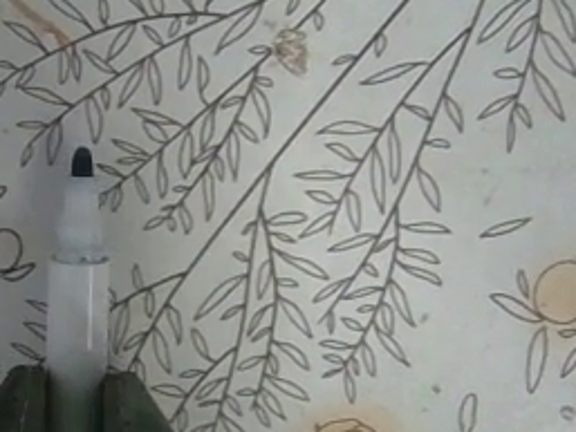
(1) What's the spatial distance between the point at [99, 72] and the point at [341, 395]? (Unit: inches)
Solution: 2.4 in or so.
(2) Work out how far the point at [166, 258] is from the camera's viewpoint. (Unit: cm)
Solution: Around 14.6 cm.
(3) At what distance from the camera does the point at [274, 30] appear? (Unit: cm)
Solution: Somewhere near 14.3 cm.
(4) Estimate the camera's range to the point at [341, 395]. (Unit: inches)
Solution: 6.1 in.
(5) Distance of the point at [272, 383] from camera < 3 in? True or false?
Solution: false
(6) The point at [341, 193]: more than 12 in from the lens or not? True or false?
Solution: false
